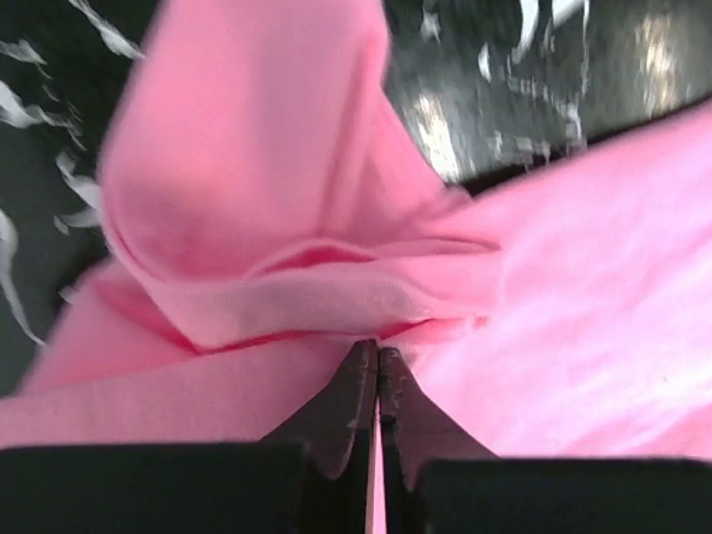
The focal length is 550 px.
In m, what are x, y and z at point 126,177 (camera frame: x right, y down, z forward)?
(-0.055, -0.021, 0.137)

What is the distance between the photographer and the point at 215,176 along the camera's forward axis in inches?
5.40

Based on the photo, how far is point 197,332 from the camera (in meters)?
0.14

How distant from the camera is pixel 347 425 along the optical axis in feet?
0.29

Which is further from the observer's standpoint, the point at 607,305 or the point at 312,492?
the point at 607,305

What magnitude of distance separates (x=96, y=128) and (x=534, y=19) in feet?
0.36

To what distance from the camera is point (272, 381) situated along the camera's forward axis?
0.474 feet

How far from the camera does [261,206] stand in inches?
5.45

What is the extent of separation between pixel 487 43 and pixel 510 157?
29 millimetres

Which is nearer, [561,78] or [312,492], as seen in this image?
[312,492]

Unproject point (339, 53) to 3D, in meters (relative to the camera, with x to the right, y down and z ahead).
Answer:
(-0.004, -0.049, 0.129)

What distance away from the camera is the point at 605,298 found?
0.490ft

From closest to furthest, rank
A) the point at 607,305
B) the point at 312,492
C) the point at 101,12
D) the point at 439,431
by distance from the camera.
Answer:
1. the point at 312,492
2. the point at 439,431
3. the point at 101,12
4. the point at 607,305

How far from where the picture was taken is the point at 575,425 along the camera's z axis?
16.5 cm

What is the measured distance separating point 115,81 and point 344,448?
4.15 inches

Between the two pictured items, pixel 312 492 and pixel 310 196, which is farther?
pixel 310 196

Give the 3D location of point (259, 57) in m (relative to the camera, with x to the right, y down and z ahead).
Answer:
(-0.022, -0.048, 0.131)

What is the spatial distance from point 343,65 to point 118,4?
52 millimetres

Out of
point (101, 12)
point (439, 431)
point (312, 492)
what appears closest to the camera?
point (312, 492)

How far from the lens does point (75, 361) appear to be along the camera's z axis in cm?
14.9

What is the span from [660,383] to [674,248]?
0.04 meters

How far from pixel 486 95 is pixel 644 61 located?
41 mm

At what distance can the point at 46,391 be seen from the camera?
150mm
